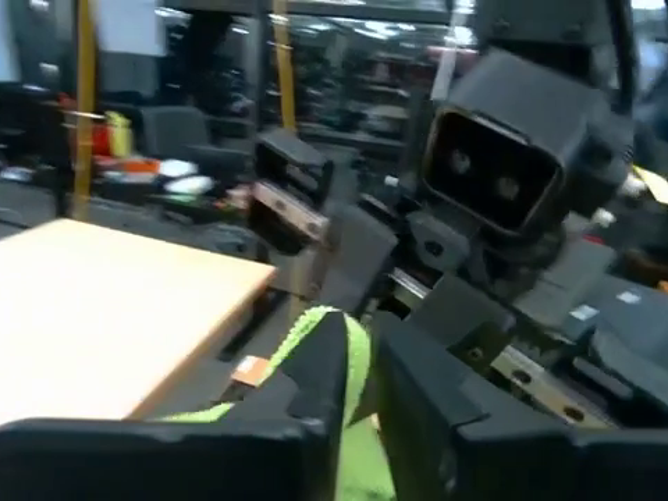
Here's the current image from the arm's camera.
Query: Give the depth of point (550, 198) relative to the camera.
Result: 15.7 cm
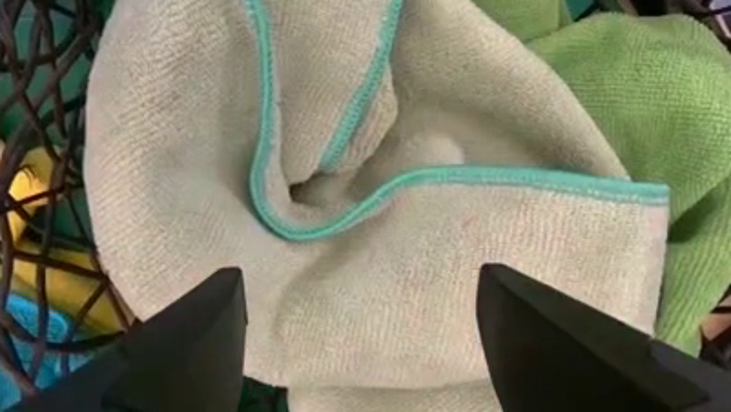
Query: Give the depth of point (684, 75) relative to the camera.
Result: 21.6 cm
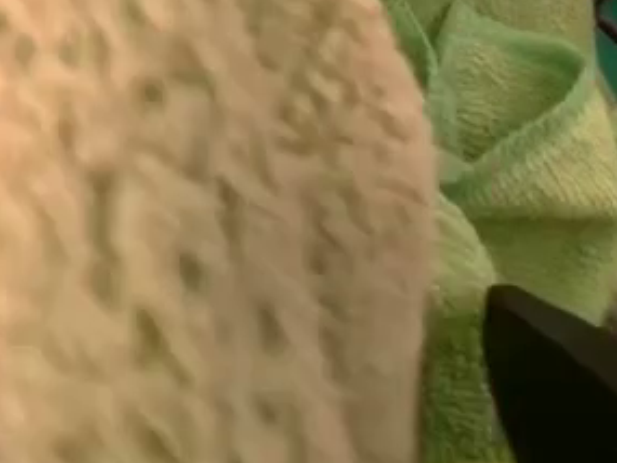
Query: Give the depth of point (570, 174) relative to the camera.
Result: 14.0 cm
